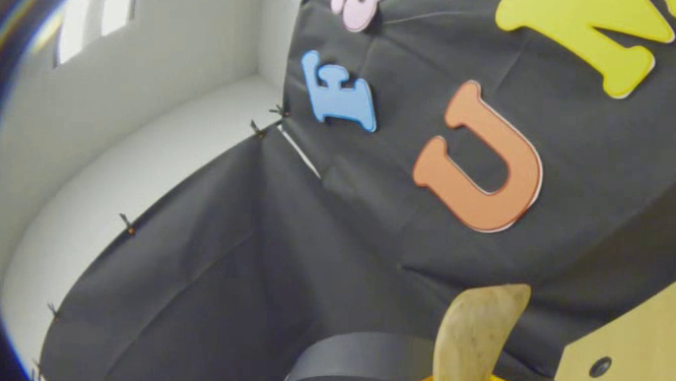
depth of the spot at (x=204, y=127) The camera is 221.5cm from the spot at (x=204, y=127).
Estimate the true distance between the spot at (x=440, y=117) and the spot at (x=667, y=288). Approximately 66.8cm.
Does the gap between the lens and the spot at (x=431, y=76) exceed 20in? Yes
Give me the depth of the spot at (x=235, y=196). The camera is 124.0cm from the spot at (x=235, y=196).
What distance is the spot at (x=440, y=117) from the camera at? The camera is 75.9cm from the spot at (x=440, y=117).
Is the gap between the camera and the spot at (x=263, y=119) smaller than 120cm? No
